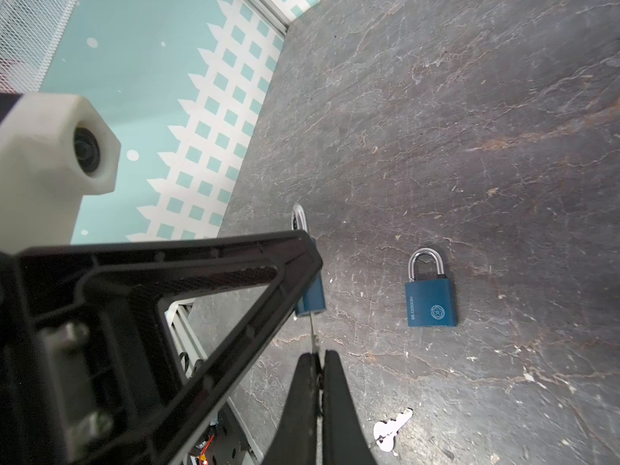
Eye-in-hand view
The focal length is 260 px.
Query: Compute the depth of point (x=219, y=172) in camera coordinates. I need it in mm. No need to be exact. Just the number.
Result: 667
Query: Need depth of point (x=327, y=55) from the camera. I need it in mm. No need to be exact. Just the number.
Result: 456
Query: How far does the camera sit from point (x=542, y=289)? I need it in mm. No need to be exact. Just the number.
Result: 171
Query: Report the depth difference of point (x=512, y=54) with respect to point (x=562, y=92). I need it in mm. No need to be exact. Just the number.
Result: 33
